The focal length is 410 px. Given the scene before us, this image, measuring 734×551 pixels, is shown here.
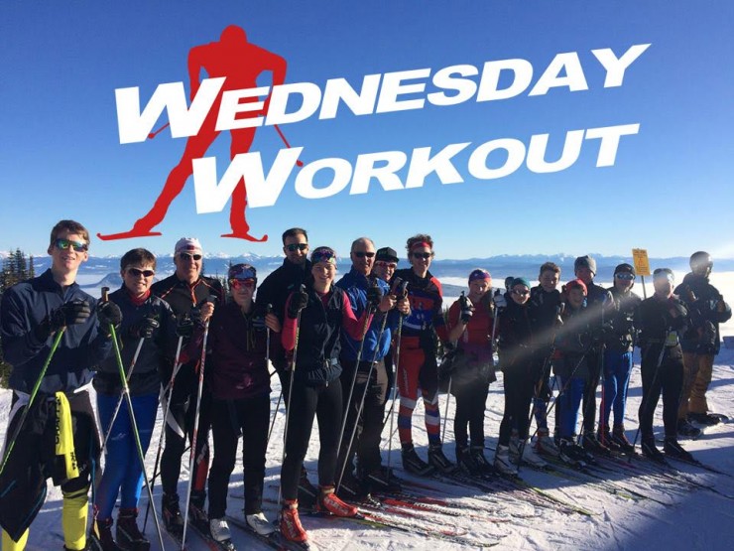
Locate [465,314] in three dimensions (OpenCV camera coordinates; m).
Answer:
(1.14, 0.45, 4.74)

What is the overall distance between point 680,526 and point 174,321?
17.2 feet

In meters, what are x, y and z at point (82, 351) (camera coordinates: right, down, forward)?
(-2.05, 0.55, 2.96)

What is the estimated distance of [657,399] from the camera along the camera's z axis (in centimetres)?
589

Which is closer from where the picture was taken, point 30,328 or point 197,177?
point 30,328

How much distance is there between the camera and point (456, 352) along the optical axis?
518cm

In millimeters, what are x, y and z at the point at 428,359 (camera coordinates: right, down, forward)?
(758, 1048, 5109)

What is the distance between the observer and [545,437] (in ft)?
19.3

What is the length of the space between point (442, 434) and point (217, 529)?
3.91 meters

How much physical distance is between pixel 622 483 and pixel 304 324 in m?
4.40

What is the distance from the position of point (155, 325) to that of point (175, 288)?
0.71 meters

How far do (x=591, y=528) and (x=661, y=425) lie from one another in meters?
4.44

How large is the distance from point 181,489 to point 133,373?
2.02 metres

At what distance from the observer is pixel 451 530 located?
391cm

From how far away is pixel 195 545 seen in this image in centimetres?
355

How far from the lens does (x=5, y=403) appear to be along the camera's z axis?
856cm

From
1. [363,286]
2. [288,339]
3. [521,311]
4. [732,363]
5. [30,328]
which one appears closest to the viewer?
[30,328]

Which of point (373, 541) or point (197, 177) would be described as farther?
point (197, 177)

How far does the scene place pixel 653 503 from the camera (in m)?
4.52

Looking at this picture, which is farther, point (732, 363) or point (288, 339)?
point (732, 363)

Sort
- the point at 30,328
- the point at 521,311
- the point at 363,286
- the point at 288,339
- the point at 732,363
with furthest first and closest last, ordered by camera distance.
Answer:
the point at 732,363
the point at 521,311
the point at 363,286
the point at 288,339
the point at 30,328

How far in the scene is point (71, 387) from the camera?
2.91m

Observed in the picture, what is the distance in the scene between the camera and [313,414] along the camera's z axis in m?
3.72
